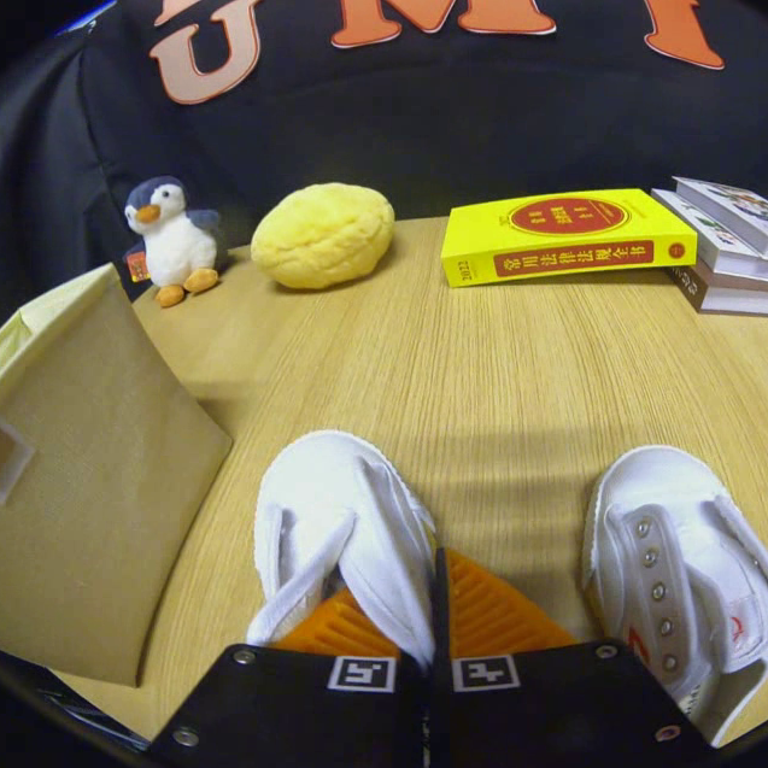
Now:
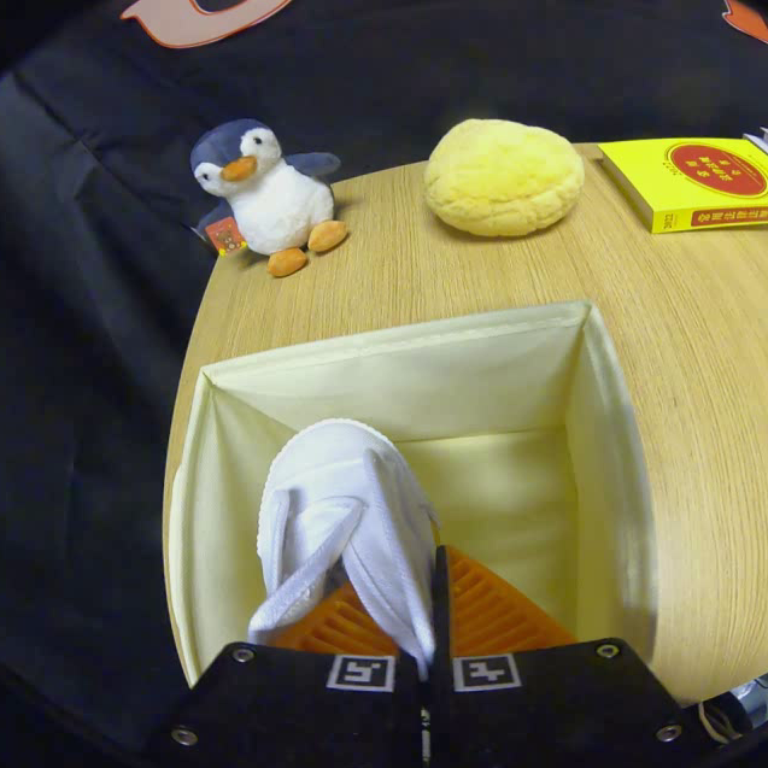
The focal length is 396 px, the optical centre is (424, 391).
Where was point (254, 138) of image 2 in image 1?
[164, 191]
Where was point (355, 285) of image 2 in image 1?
[192, 318]
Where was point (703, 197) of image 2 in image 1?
[518, 243]
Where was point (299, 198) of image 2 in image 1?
[184, 245]
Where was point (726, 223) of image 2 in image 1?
[550, 271]
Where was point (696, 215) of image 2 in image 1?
[499, 260]
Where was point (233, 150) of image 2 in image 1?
[146, 198]
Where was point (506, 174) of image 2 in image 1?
[292, 224]
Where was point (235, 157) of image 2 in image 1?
[145, 204]
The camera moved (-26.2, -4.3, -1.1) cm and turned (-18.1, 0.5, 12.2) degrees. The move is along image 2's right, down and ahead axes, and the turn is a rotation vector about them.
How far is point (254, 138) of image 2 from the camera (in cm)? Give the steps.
In image 1: (164, 191)
Lens distortion: too large to triangulate
Estimated depth ≈ 29.6 cm
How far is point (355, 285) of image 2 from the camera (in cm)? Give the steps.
In image 1: (192, 318)
Lens distortion: too large to triangulate
Estimated depth ≈ 40.9 cm
